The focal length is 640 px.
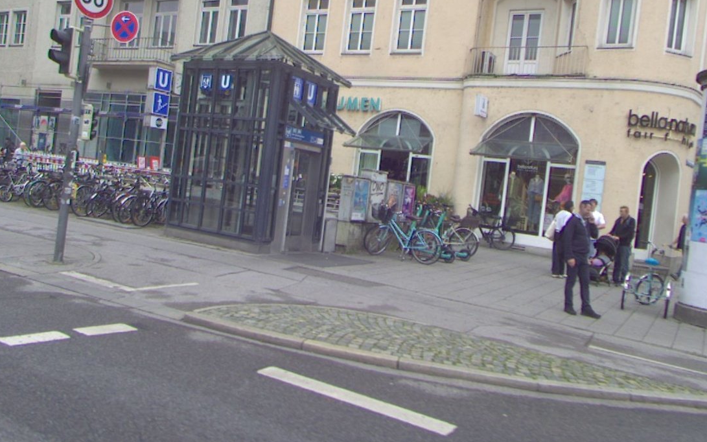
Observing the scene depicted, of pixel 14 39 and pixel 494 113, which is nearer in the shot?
pixel 494 113

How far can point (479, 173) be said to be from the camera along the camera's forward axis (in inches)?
785

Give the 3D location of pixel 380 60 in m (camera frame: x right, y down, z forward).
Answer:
(0.92, -5.41, 22.26)

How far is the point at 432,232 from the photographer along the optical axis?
1335cm

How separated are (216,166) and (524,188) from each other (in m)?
12.2

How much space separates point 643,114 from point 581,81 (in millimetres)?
1858

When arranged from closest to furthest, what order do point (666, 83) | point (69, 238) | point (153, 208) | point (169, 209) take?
point (69, 238) < point (169, 209) < point (153, 208) < point (666, 83)

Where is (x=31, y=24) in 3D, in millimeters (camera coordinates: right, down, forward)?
(-16633, -9737, 31934)

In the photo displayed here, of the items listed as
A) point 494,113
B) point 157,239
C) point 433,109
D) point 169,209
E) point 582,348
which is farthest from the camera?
point 433,109

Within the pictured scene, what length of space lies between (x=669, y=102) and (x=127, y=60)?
68.3 feet

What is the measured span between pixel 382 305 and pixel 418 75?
14.4 meters

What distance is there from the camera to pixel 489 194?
22.5m

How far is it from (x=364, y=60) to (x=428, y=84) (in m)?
2.69

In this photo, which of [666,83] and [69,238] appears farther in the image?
[666,83]

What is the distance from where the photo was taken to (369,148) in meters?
22.9

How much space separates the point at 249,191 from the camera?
39.3ft

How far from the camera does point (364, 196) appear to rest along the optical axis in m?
14.1

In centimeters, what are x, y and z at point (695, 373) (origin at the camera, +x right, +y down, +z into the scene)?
(378, 162, 733)

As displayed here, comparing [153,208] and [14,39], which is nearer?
[153,208]

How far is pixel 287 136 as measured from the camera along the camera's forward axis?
12.0m

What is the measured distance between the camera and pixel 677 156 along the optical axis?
59.8ft

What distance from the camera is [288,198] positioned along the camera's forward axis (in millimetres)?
12287

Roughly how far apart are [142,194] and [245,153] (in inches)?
121
